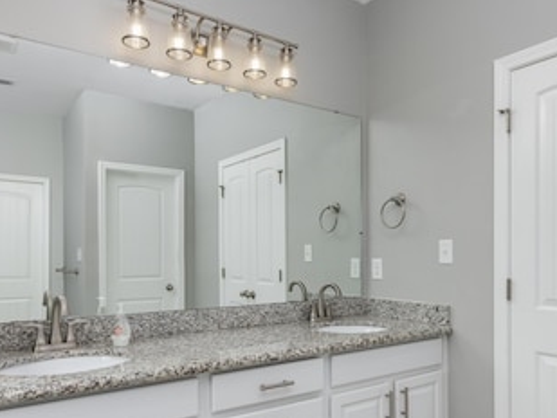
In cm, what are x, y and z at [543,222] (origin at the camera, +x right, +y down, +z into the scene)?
(113, 7, 196)

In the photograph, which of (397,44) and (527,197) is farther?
(397,44)

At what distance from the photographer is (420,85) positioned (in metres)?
2.59

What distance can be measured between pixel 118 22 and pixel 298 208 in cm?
124

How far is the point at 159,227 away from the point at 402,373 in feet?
4.37

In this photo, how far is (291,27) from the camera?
8.64 ft

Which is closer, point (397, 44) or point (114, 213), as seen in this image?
point (114, 213)

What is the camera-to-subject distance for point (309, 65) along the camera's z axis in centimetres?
270

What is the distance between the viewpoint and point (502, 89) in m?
2.18

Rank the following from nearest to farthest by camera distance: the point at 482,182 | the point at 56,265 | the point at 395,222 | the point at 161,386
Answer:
the point at 161,386 → the point at 56,265 → the point at 482,182 → the point at 395,222

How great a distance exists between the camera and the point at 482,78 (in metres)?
2.28

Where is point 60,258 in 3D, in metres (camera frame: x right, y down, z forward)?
(-0.88, 0.21, 1.87)

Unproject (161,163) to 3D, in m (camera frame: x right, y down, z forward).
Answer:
(-0.55, -0.20, 2.22)

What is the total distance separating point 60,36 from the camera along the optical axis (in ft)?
6.43

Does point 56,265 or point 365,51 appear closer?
point 56,265

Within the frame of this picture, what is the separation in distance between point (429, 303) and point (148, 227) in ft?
4.87

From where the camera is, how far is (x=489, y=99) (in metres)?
2.24

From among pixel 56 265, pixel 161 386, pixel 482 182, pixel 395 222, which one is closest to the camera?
pixel 161 386

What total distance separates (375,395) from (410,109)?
5.09ft

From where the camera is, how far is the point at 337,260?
2.71 m

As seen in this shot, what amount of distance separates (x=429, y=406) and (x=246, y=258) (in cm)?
118

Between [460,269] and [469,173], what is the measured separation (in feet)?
1.54

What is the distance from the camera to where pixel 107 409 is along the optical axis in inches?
51.9
